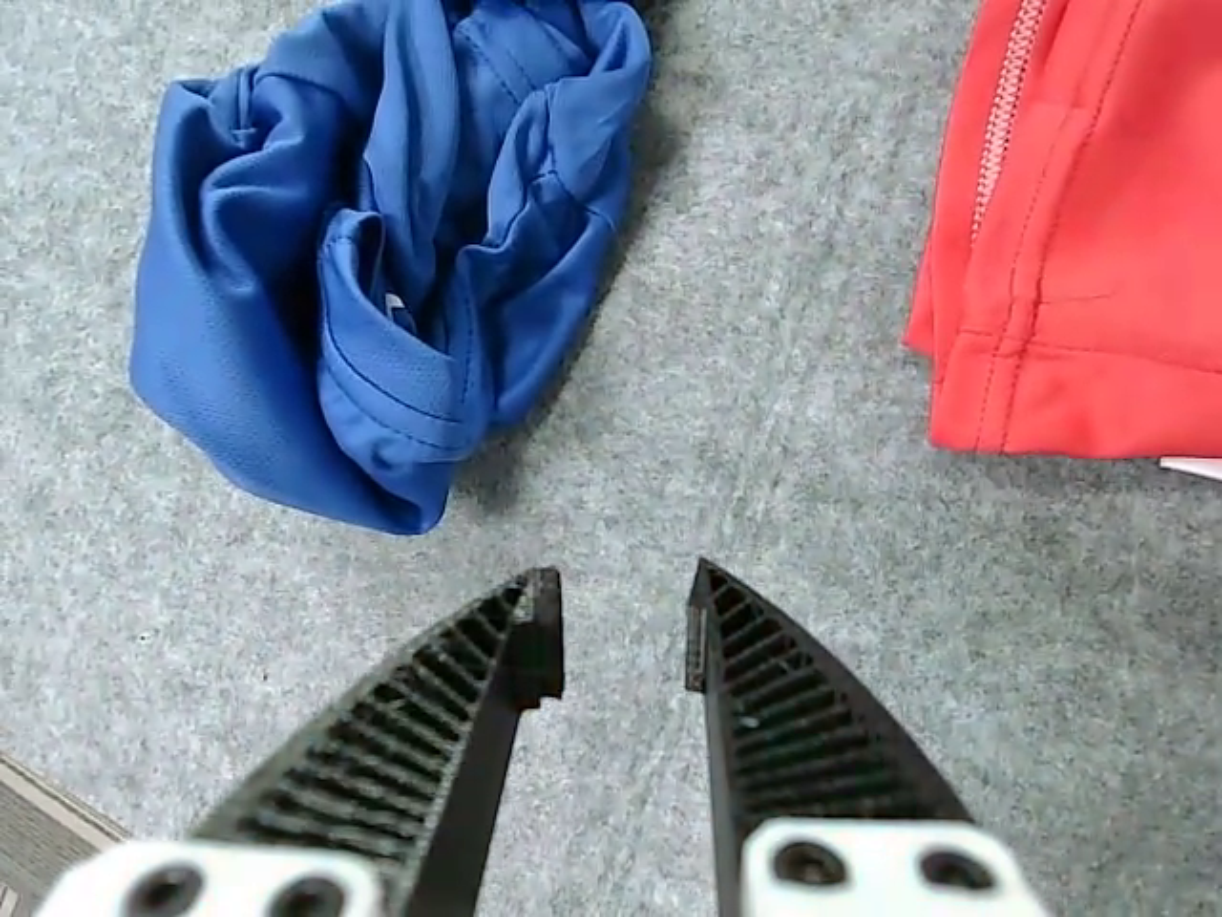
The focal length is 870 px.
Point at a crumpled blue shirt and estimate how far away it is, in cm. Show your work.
Location: (382, 251)
Edge pixels: (150, 200), (599, 283)
Size in pixels = sqrt((599 - 150)**2 + (283 - 200)**2) = 457 px
Actual size ~ 12.2 cm
Distance = focal length * actual size / size in pixels = 870 * 12.2 / 457 = 23.2 cm
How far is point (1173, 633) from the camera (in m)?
0.213
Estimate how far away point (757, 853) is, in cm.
7.5
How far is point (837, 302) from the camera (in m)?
0.248
